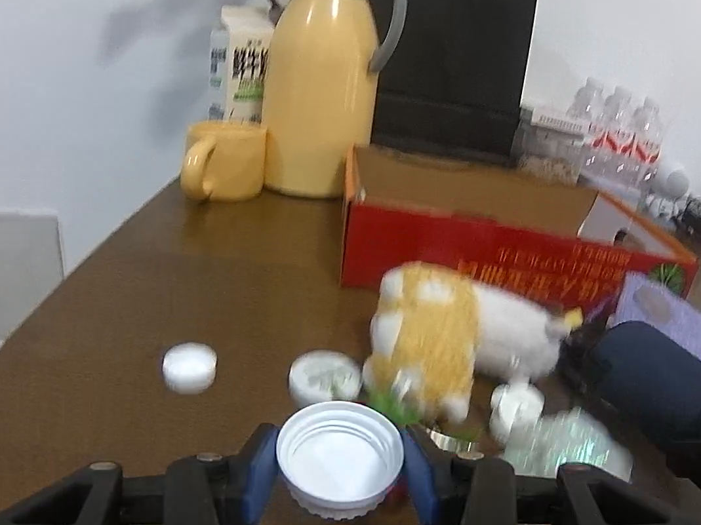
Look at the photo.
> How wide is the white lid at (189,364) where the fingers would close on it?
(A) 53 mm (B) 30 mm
(B) 30 mm
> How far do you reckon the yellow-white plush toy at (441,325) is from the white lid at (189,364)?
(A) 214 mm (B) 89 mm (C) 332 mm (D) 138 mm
(D) 138 mm
